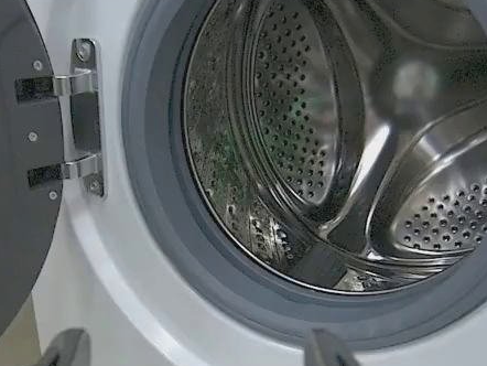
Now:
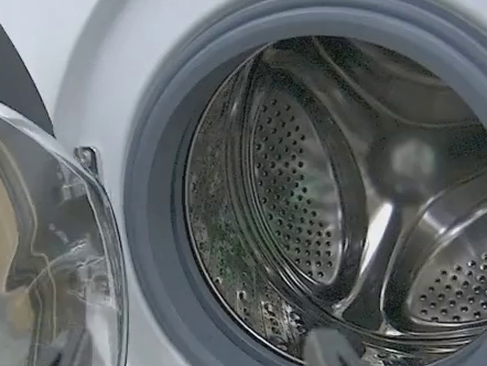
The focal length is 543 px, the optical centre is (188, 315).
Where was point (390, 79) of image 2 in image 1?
out of view
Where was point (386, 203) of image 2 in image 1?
[384, 125]
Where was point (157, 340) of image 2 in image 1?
[146, 245]
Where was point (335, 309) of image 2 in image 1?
[321, 229]
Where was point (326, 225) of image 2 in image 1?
[322, 144]
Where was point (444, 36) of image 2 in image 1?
out of view
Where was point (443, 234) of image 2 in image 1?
[436, 161]
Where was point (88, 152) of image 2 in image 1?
[87, 45]
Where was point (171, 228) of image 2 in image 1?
[168, 131]
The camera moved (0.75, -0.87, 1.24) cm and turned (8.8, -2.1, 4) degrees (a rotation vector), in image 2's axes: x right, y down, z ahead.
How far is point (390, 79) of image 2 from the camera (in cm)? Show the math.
In image 1: out of view, so can't triangulate
Estimated depth ≈ 65.1 cm
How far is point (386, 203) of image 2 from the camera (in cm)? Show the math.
In image 1: (384, 125)
Lens distortion: small
Corrected for the turn = (384, 125) rotated by (-8.8, 2.1, -4) degrees = (387, 199)
Parallax in y = 199 - 203 = -4 px, too small to triangulate
Estimated depth ≈ 72.1 cm
